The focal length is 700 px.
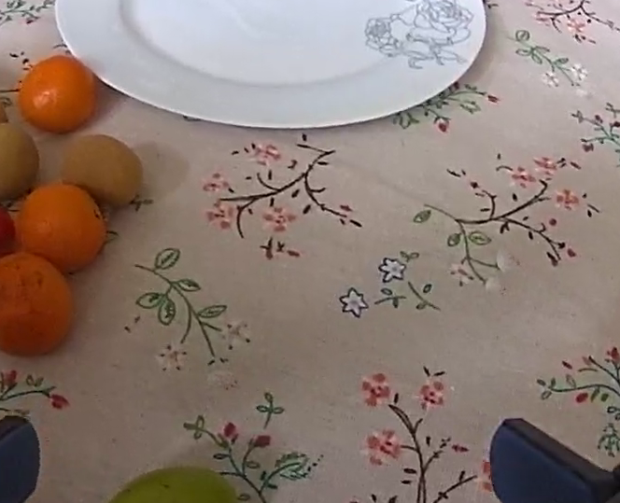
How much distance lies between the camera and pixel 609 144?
0.29 m

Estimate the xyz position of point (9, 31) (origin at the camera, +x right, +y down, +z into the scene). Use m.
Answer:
(-0.146, -0.109, 0.307)

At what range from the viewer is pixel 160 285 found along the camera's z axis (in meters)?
0.23

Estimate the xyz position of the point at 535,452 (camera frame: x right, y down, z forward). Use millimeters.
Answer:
(39, 34, 111)

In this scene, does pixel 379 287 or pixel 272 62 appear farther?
pixel 272 62

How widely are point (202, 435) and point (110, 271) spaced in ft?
0.22

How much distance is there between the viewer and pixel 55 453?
0.623 ft

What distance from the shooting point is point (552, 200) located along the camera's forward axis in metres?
0.27

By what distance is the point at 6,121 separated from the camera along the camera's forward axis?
0.836 feet

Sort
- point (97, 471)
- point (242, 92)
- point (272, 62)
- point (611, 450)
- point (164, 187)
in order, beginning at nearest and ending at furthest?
point (97, 471), point (611, 450), point (164, 187), point (242, 92), point (272, 62)

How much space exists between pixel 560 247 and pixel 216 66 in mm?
160

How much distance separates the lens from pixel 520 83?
1.024 feet

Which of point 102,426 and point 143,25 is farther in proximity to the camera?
point 143,25

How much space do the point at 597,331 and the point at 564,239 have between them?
1.60 inches

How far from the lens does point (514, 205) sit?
264 millimetres

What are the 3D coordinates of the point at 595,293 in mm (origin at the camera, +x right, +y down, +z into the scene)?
(106, 15, 244)

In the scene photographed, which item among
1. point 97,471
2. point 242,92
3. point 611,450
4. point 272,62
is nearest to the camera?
point 97,471

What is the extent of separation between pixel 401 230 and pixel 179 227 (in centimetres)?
7.9

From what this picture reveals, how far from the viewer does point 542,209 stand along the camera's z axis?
0.26 m

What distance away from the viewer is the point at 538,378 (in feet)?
0.73

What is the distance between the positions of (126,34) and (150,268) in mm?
124

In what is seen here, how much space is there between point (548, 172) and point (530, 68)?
0.07 metres

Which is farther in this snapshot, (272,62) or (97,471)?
(272,62)
